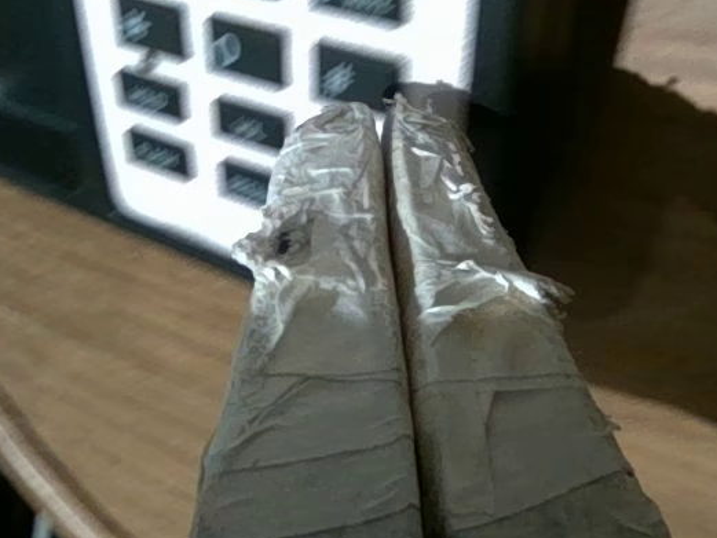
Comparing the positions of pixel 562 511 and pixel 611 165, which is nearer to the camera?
pixel 562 511

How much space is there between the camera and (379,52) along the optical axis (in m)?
0.121

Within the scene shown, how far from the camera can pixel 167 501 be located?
25.9 centimetres

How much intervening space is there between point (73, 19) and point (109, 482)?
166mm

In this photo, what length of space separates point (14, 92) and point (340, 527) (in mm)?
149

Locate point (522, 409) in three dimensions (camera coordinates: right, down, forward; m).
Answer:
(0.015, 0.013, 0.085)

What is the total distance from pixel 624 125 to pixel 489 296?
6.6cm

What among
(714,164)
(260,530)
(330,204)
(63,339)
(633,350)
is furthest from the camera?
(63,339)

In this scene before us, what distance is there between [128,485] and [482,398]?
205 mm

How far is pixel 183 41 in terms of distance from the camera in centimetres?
13.9

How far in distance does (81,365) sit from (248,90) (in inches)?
5.74

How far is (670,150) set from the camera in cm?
14.5

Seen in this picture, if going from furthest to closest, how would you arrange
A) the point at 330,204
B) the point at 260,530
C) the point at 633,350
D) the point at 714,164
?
the point at 633,350, the point at 714,164, the point at 330,204, the point at 260,530

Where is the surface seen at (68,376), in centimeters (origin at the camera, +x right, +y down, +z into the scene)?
(-8.8, 3.2, 26.2)

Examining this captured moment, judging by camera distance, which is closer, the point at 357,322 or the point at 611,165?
the point at 357,322

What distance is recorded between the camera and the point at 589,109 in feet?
0.487

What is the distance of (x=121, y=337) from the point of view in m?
0.241

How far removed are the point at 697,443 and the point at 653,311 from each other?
1.02 inches

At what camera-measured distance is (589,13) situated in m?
0.140

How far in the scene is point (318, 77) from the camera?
12.9 cm

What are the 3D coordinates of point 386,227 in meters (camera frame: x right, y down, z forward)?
(0.003, -0.005, 0.103)

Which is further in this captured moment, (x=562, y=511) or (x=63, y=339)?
(x=63, y=339)

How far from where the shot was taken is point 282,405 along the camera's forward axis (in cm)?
8.4
